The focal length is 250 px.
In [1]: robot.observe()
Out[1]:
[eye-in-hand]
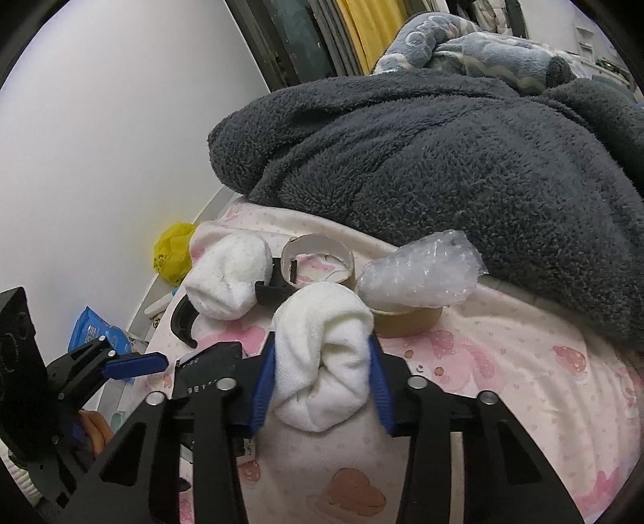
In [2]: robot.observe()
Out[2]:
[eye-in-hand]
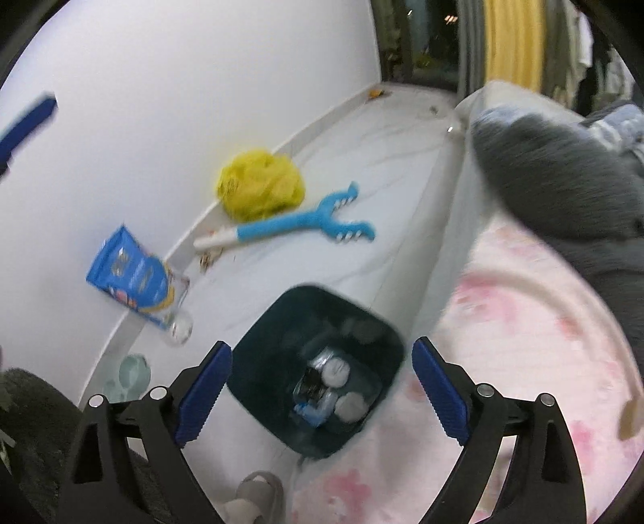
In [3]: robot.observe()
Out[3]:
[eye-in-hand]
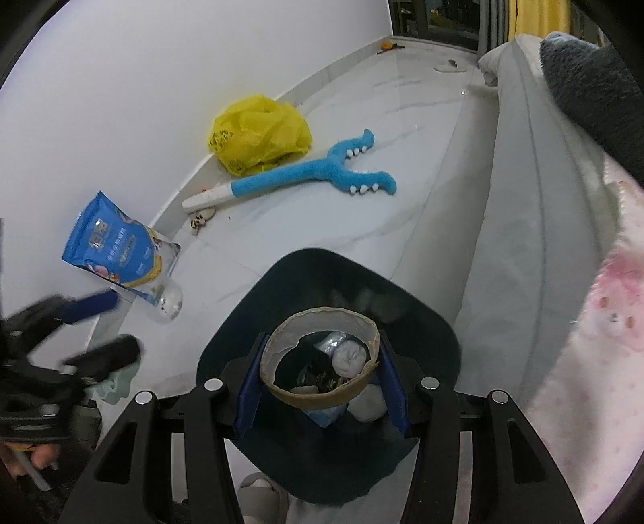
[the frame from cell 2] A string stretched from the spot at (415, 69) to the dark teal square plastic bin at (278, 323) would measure 2.29 m.
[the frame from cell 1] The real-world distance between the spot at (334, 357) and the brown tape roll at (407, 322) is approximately 0.05 m.
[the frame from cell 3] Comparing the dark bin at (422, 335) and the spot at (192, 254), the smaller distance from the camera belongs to the dark bin at (422, 335).
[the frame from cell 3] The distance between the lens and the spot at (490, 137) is 0.64 m.
